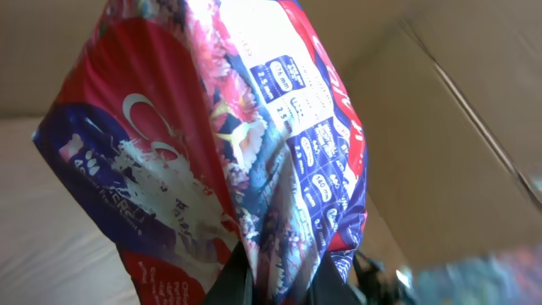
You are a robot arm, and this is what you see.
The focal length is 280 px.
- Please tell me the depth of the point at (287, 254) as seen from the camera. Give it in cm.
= 6.6
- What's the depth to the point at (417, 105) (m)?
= 0.943
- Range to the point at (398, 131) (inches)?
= 39.3
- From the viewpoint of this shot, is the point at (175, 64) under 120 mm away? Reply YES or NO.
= YES
